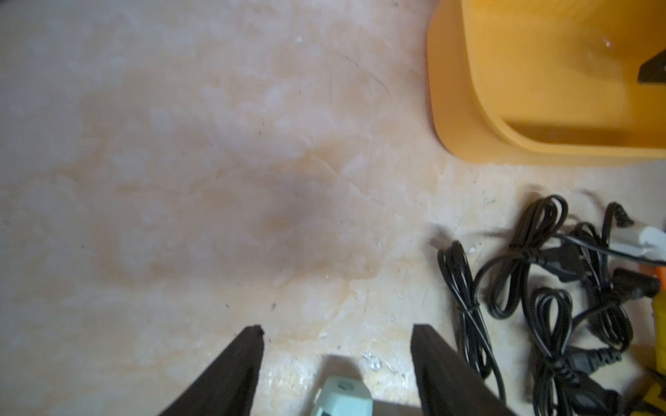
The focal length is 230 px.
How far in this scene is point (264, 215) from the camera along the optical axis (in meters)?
0.174

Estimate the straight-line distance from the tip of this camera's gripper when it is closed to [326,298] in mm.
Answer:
82

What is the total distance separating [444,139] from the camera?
7.54 inches

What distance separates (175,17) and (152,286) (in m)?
0.188

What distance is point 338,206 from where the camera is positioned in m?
0.185

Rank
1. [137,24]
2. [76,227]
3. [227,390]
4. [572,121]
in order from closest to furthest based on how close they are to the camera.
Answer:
[227,390] < [76,227] < [137,24] < [572,121]

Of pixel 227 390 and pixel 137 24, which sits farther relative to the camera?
pixel 137 24

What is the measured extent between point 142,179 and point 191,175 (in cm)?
3.2

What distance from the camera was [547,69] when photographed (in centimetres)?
23.1

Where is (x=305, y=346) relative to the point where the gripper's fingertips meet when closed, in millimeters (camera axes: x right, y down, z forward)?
(-22, 45, 73)

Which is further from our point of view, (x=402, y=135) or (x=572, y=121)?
(x=572, y=121)

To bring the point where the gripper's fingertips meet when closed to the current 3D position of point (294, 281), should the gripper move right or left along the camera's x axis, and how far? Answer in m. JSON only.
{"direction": "left", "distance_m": 0.031}

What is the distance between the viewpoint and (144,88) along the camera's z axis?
0.559 ft

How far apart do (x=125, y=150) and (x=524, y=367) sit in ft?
1.146

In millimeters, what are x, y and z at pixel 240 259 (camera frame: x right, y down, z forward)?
(-69, 36, 168)

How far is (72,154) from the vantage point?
15.8 cm

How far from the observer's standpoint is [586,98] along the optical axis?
0.236 m

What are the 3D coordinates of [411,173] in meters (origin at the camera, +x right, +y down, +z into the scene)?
(0.064, -0.025, 0.199)

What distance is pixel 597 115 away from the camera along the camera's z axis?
0.774 ft

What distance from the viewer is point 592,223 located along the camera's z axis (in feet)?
0.743

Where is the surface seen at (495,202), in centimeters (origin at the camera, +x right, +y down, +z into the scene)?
(14.3, -0.2, 21.0)

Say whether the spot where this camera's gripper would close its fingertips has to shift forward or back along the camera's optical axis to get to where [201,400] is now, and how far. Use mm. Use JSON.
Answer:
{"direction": "back", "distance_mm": 35}

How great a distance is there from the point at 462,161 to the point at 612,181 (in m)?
0.169

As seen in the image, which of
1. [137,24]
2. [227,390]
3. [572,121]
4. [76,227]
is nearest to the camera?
[227,390]

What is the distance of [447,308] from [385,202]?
0.314 ft

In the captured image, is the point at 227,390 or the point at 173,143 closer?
the point at 227,390

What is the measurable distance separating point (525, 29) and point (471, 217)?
0.188m
